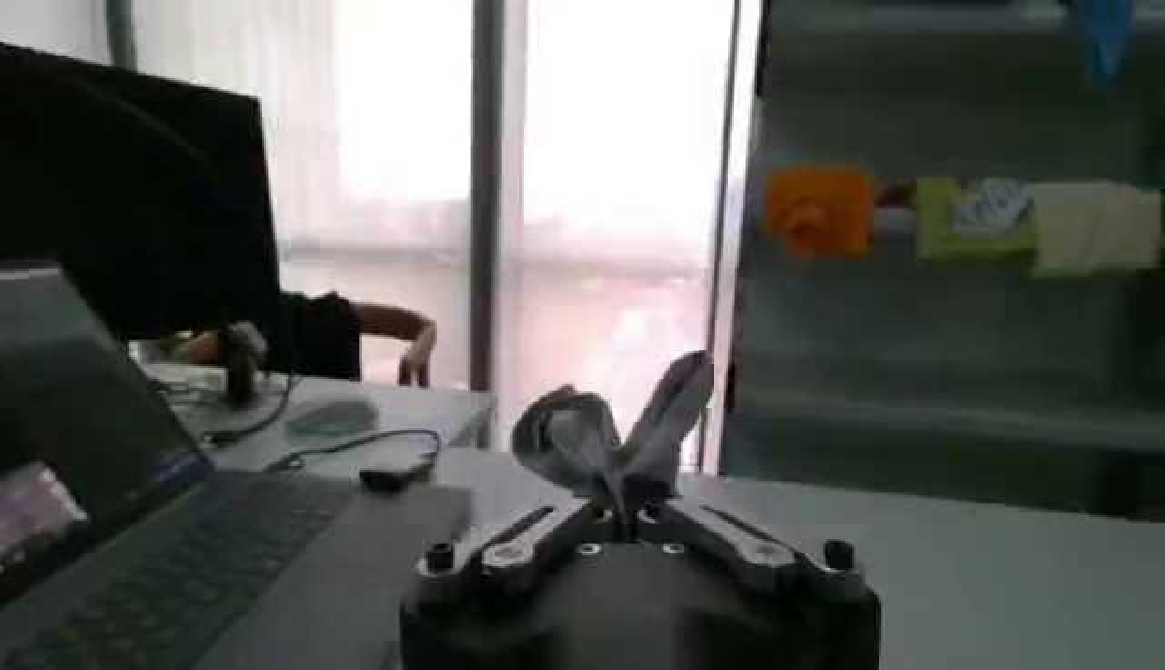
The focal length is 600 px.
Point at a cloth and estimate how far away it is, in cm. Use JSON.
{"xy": [1098, 217], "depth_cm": 101.1}
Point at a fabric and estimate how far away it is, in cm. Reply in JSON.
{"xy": [943, 243], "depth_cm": 104.1}
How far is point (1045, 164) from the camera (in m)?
1.352
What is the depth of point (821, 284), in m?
1.443
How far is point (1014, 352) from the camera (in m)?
1.408
